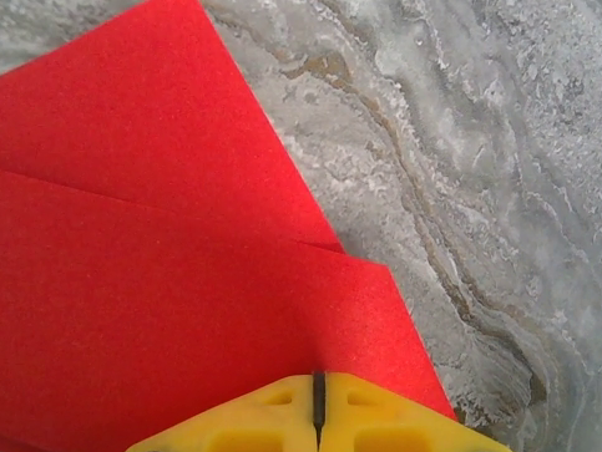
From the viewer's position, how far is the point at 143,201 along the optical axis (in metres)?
0.075

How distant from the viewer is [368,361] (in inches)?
3.81

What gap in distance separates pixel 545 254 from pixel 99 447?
117mm

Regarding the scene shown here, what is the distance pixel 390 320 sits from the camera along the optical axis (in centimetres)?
9.9

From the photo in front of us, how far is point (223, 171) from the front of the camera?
8.1 centimetres

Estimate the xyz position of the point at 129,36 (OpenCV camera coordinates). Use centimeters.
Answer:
(-2.6, -2.8, 7.3)

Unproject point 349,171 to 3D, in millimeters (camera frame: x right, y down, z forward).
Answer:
(10, -11, 99)

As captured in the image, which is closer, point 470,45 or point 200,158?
point 200,158

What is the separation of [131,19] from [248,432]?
0.064 metres

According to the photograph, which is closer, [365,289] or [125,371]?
[125,371]

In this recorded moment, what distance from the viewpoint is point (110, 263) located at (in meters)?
0.072

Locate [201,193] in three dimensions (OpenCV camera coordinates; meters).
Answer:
(-0.016, -0.005, 0.079)

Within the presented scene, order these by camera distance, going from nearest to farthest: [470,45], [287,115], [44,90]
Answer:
[44,90], [287,115], [470,45]

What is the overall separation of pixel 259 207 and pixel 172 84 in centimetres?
2.4

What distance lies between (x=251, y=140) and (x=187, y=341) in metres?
0.035

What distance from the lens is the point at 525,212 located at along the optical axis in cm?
12.8

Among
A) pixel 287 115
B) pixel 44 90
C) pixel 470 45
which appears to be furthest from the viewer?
pixel 470 45

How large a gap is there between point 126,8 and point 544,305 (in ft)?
0.407

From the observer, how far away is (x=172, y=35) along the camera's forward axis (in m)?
0.076

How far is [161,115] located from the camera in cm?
7.5

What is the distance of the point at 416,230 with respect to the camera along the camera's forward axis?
0.109 metres
